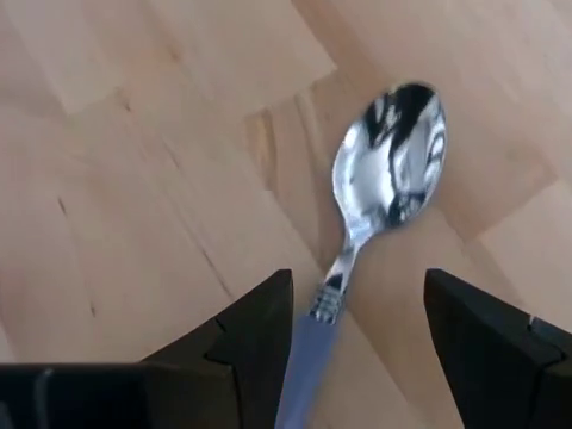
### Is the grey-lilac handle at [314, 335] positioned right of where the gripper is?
No

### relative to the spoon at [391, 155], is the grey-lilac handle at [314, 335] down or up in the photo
down

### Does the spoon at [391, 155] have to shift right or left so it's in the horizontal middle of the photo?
left

